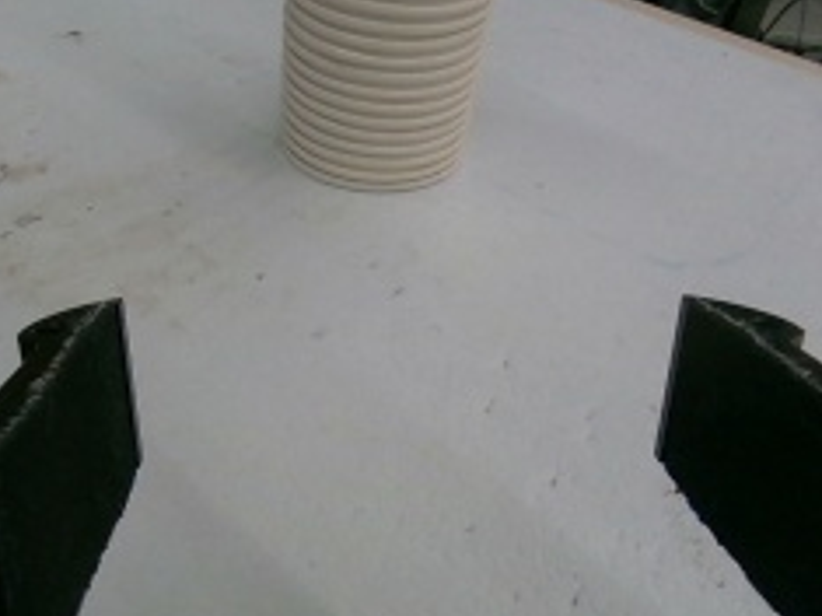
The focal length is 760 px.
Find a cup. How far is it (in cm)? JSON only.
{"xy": [383, 26], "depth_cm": 23.5}
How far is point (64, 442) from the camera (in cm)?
8.7
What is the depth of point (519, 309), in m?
0.242
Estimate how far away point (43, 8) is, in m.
0.368
